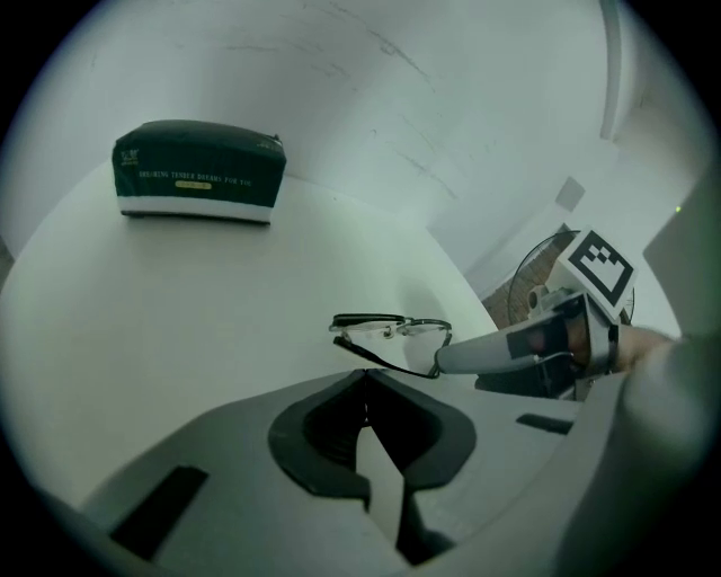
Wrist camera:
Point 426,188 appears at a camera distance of 405 millimetres.
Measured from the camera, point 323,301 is 158 millimetres away.
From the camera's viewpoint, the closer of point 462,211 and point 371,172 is point 371,172.
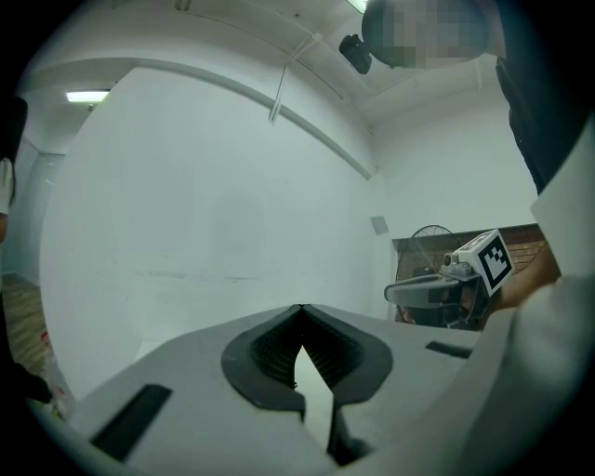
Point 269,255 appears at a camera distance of 690 millimetres.
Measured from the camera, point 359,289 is 1161 millimetres away.
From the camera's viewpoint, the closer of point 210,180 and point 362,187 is point 210,180.
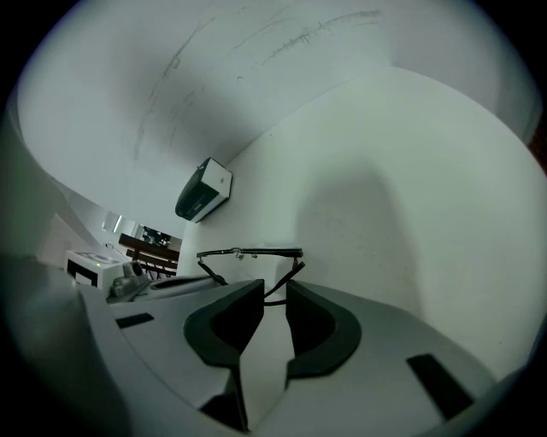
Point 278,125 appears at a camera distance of 273 millimetres.
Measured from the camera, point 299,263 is 128 millimetres away.
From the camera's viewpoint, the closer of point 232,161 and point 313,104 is point 313,104.
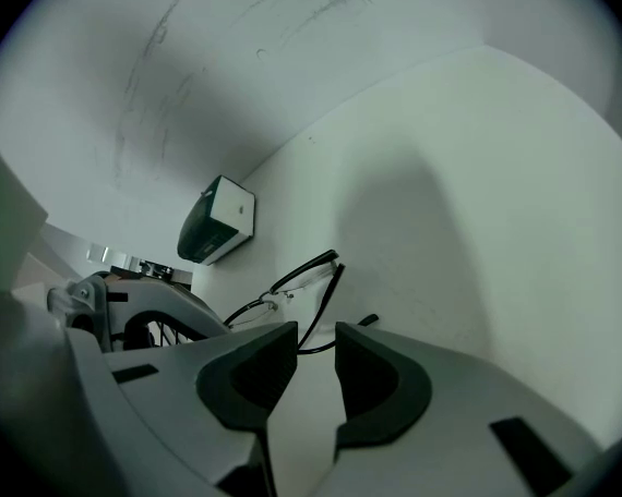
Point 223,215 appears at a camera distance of 209 millimetres.
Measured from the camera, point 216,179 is 221 millimetres away.
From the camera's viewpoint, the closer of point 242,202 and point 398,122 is point 398,122.
